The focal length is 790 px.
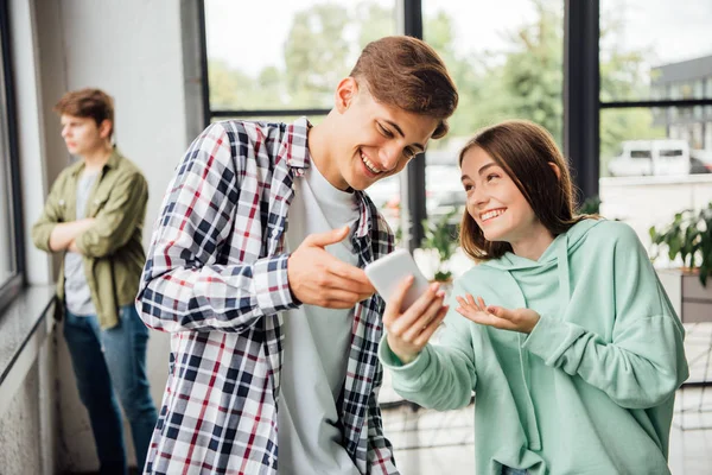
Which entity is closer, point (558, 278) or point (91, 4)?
point (558, 278)

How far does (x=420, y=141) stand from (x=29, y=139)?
2.57 m

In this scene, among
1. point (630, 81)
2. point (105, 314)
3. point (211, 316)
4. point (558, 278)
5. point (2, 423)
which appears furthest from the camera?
point (630, 81)

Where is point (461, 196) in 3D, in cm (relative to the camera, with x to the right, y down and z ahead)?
(57, -22, 432)

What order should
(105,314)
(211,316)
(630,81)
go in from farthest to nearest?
(630,81), (105,314), (211,316)

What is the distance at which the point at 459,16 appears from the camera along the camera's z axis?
167 inches

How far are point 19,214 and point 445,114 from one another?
2.63 meters

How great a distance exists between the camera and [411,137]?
129cm

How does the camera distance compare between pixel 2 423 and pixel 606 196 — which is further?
pixel 606 196

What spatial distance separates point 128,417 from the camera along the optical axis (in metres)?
3.13

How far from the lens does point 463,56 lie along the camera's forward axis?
4312mm

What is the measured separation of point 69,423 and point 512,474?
8.90ft

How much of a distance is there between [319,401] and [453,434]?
2.83 meters

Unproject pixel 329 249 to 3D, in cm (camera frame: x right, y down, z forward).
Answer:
(-5, 2, 138)

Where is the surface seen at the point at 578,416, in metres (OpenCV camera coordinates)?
(0.39, 0.32, 1.40)

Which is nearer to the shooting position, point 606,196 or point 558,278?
point 558,278

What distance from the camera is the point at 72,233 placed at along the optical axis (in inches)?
120

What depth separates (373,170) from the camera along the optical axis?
4.28 ft

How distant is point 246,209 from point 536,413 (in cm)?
67

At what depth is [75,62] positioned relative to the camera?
350cm

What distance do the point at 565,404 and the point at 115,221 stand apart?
2057mm

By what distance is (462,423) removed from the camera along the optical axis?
409cm

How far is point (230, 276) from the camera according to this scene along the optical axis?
1.10 m
